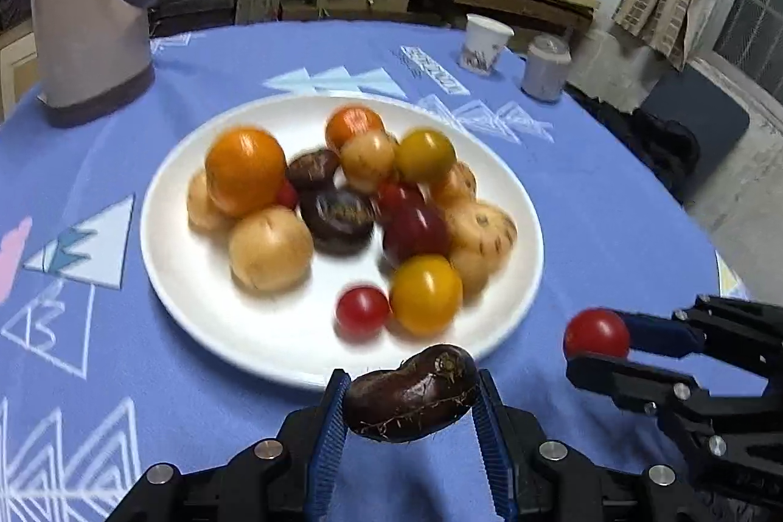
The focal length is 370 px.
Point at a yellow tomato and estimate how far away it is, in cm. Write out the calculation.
Location: (426, 289)
Edge pixels: (398, 321), (452, 267)
Apparent span = √((452 − 398)² + (321 − 267)²) = 76 px
True span ≈ 3.8 cm
Distance = focal length × true span ÷ apparent span = 370 × 3.8 ÷ 76 = 18.5 cm
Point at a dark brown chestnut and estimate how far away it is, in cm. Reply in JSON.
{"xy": [418, 398], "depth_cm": 9.1}
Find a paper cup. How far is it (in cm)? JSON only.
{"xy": [487, 36], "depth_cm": 44.6}
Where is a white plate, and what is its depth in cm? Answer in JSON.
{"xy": [283, 338], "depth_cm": 18.0}
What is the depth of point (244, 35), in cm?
44.3
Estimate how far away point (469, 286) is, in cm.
20.5
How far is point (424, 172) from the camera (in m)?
0.218
